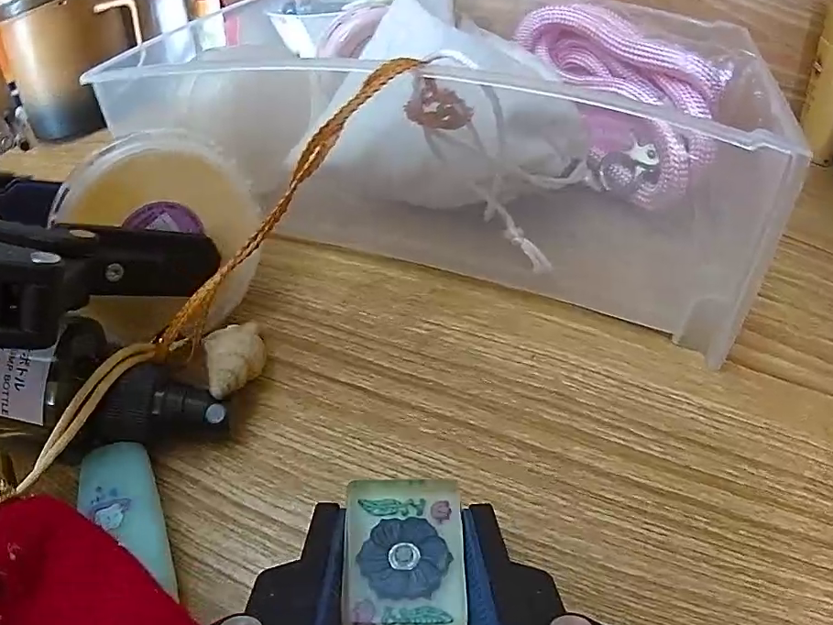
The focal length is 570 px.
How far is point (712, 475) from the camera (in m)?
0.136
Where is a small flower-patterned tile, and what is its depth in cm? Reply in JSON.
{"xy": [403, 562], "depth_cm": 11.3}
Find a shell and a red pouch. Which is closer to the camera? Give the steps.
Shell: at (234, 356), depth: about 15.7 cm
Red pouch: at (41, 601), depth: about 9.9 cm
Depths: 9.9 < 15.7
Answer: red pouch
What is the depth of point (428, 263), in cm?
19.3
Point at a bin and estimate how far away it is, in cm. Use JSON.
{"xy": [754, 180], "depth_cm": 11.3}
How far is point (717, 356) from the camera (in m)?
0.157
